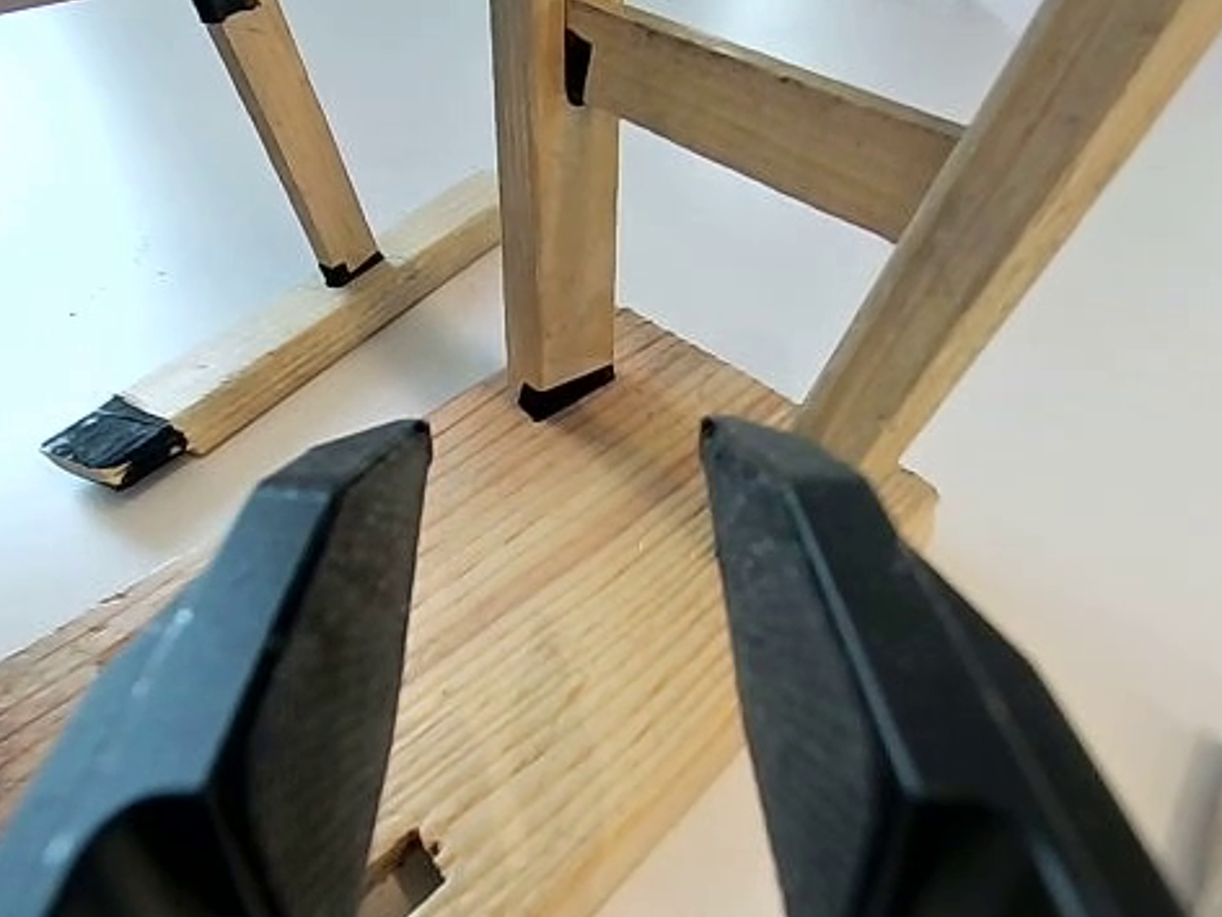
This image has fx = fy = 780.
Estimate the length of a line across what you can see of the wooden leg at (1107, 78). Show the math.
True span ~ 2.3 cm
Endpoints: (1031, 27), (1158, 112)
Span in the image = sqrt((1158 - 1031)**2 + (112 - 27)**2) = 153 px
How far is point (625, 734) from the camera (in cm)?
16.8
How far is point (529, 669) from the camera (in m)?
0.180
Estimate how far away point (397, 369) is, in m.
0.304
